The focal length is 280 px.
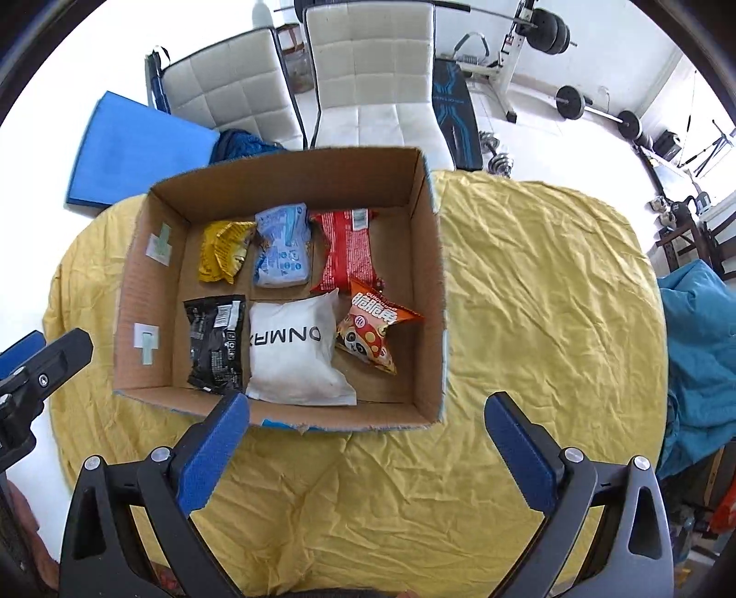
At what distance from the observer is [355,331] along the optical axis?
0.892 feet

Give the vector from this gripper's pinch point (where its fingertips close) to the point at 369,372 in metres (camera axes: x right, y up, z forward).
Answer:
(0.001, -0.031, 0.179)

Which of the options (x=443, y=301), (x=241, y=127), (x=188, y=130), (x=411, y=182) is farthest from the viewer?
(x=241, y=127)

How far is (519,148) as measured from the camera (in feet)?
4.051

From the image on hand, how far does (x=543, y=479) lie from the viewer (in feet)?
0.203

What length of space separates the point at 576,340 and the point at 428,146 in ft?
2.306

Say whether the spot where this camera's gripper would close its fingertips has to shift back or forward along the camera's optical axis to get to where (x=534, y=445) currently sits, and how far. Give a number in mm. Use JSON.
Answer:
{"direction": "back", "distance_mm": 57}

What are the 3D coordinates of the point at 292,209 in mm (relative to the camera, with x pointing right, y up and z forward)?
(-88, 119, 309)

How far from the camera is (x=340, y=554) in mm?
261

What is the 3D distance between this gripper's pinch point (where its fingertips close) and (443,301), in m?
0.108

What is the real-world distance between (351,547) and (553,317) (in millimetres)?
395

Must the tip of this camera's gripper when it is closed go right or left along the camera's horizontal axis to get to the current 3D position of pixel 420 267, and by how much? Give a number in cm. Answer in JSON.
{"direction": "right", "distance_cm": 5.2}

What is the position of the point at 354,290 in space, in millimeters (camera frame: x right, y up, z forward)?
(-13, 20, 278)

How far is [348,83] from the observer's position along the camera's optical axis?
73.9 cm

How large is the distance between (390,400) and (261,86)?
0.886 m

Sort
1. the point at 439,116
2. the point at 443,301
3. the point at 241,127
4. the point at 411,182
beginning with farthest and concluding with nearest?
1. the point at 439,116
2. the point at 241,127
3. the point at 411,182
4. the point at 443,301

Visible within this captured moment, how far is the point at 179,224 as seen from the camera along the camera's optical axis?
0.331 meters

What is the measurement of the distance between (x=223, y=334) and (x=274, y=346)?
3.59 inches

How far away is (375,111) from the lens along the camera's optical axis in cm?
81.3

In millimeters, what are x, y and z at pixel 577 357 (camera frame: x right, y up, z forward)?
(283, -63, 302)

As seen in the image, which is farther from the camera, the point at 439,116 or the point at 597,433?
the point at 439,116

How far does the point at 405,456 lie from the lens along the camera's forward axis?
28.9 cm

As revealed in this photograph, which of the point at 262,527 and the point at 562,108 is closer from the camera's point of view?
the point at 262,527

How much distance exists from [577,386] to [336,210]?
398 mm

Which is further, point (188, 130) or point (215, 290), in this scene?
point (188, 130)

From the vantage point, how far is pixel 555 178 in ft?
3.873

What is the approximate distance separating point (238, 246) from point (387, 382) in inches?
9.52
